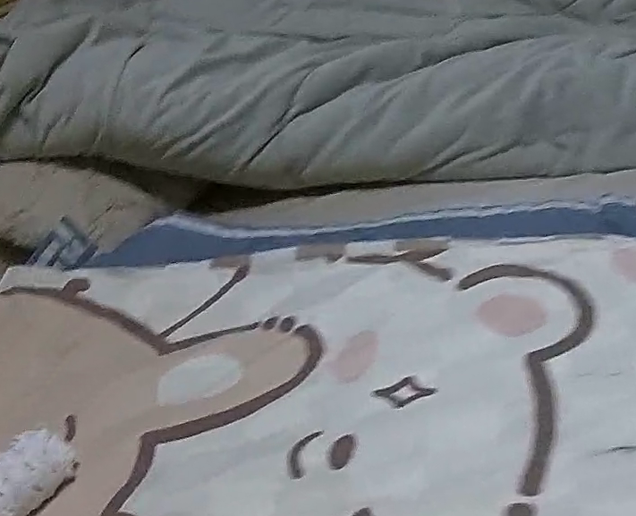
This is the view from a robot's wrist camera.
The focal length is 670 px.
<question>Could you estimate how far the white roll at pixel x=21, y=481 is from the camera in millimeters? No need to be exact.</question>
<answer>Roughly 376 millimeters.</answer>
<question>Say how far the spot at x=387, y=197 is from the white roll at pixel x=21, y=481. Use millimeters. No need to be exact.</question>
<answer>The distance is about 437 millimeters.</answer>
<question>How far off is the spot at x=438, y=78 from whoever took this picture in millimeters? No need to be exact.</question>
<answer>Estimated at 673 millimeters.</answer>
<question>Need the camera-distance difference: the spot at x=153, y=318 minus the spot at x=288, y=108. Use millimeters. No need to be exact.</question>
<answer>Looks like -151 millimeters.</answer>
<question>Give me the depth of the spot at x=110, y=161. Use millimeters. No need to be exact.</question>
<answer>The spot at x=110, y=161 sits about 739 millimeters away.</answer>
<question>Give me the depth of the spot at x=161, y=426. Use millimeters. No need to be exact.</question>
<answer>427 millimeters or so.</answer>
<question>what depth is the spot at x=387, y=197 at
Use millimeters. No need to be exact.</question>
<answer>About 669 millimeters.</answer>
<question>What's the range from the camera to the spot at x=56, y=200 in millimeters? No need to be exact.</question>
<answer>The camera is 689 millimeters from the spot at x=56, y=200.</answer>
